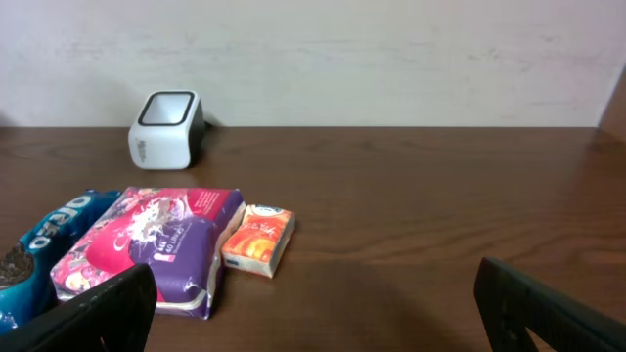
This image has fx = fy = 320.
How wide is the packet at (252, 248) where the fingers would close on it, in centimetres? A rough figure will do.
5 cm
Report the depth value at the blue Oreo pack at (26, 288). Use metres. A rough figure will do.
0.25 m
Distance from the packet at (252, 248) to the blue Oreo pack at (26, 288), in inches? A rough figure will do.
7 in
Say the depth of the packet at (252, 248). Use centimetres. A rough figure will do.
29 cm
